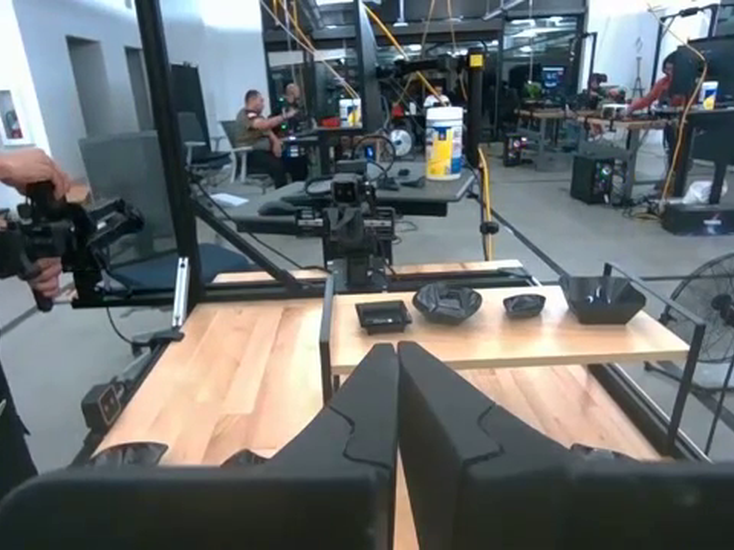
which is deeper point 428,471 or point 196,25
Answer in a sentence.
Between point 428,471 and point 196,25, the one lying at greater depth is point 196,25.
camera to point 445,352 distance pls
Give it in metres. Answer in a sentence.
The distance between the camera and point 445,352 comes out to 0.547 m.
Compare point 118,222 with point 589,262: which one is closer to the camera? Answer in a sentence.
Comparing how far point 118,222 and point 589,262 are from the camera, the nearer is point 118,222.
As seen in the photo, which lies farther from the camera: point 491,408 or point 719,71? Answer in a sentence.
Measured from the camera, the farther of point 491,408 and point 719,71 is point 719,71.
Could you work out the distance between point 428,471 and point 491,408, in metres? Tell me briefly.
Point 428,471 and point 491,408 sit about 0.014 m from each other.
